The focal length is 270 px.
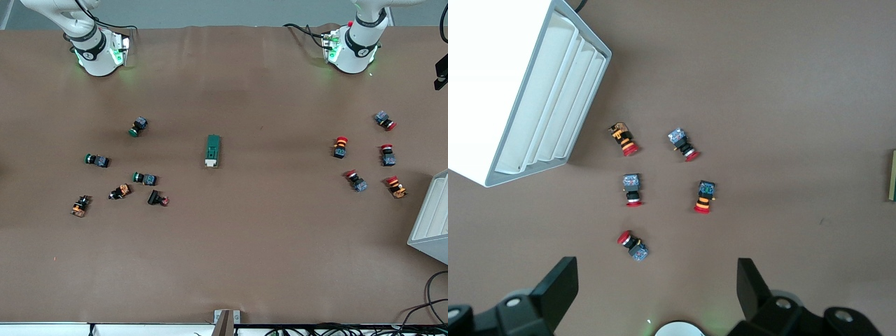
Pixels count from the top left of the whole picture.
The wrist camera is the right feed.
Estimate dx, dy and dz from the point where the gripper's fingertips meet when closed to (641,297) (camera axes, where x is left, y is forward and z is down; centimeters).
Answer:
(7.7, 56.0, 27.6)

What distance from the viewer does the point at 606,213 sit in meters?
0.69

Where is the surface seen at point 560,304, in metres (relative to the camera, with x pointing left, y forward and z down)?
(0.055, 0.130, 0.064)

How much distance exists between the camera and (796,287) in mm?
708

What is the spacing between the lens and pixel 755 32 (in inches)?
24.17

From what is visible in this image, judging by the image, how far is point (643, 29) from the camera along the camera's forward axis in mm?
620

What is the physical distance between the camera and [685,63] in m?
0.63

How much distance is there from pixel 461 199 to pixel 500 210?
0.10 m

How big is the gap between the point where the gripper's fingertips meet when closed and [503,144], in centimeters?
34.9

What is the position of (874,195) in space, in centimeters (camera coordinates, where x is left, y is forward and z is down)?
(-49.5, 66.4, 5.9)

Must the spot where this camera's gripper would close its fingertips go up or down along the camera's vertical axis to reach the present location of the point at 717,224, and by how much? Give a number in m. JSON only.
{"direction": "down", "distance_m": 0.075}

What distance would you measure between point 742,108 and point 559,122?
40.7 centimetres

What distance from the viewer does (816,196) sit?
66.9cm

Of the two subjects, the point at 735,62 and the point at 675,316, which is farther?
the point at 675,316

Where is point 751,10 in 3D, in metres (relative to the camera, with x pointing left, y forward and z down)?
(-0.176, 0.607, -0.362)

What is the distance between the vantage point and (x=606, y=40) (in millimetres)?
625

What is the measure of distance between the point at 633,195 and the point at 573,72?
0.993 feet

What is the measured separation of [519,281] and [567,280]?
0.73 metres

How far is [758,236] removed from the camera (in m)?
0.69

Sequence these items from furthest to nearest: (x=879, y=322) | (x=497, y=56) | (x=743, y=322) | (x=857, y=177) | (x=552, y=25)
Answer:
(x=879, y=322) > (x=857, y=177) > (x=552, y=25) > (x=497, y=56) > (x=743, y=322)

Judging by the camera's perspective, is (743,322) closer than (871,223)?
Yes

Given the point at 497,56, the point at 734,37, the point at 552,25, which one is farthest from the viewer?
the point at 734,37

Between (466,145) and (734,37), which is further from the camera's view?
(734,37)

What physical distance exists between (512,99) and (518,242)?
1.565ft

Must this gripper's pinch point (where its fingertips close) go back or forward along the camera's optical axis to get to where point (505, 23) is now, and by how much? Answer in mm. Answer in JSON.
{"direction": "forward", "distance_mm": 195}

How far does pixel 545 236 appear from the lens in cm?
70.4

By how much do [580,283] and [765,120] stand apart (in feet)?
2.09
